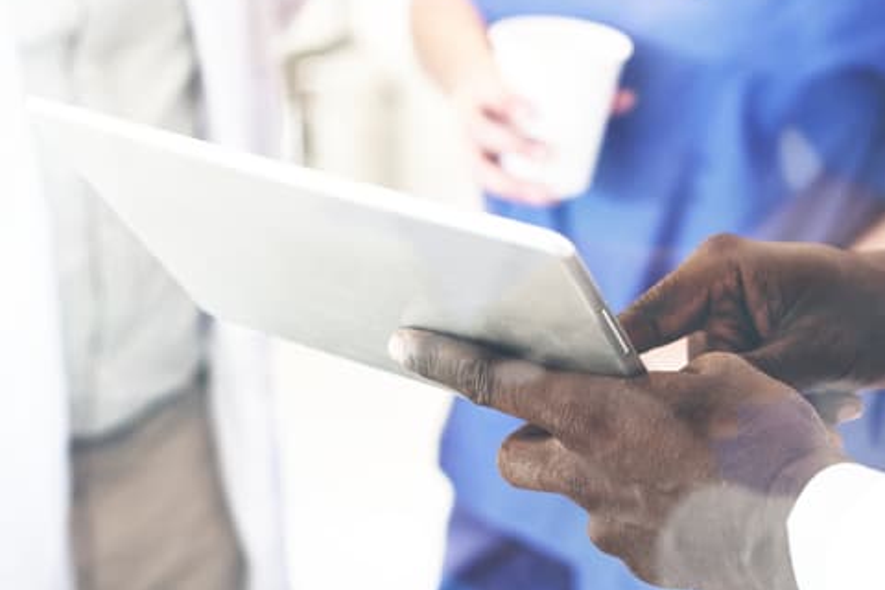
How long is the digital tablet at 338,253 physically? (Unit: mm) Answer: around 271 millimetres
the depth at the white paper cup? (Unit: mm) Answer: It's roughly 852 millimetres from the lens.
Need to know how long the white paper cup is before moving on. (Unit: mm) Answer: That's around 90 millimetres.
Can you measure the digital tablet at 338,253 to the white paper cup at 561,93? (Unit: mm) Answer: Straight line: 155 millimetres.
